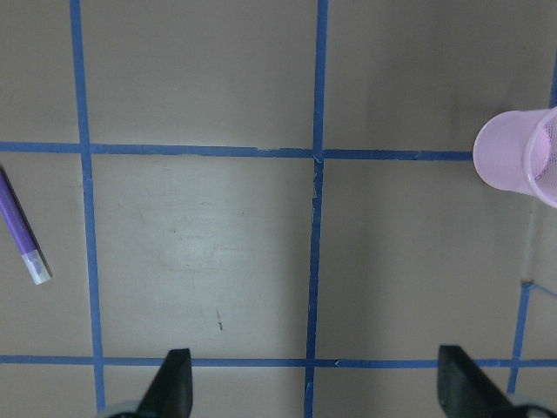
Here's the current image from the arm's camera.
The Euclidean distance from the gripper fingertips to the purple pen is 0.390 m.
